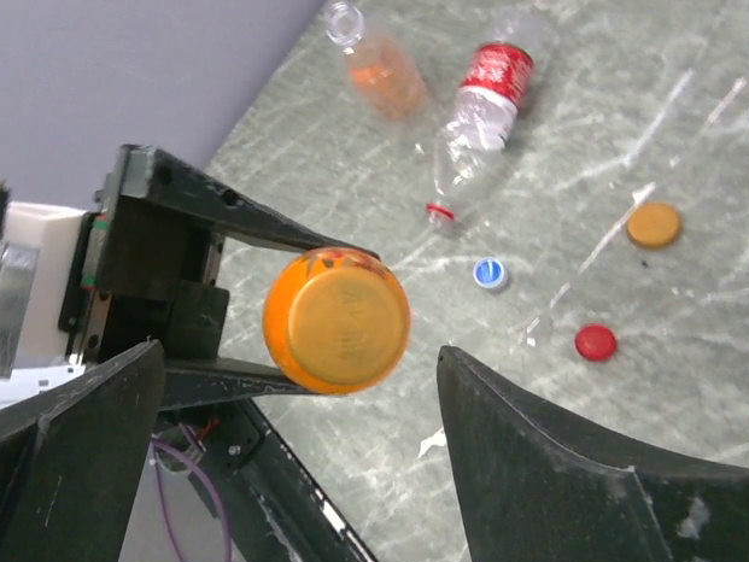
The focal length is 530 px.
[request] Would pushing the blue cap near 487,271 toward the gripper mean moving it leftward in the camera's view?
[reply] yes
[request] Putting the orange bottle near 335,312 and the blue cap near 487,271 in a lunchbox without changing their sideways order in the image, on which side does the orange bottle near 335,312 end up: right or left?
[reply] left
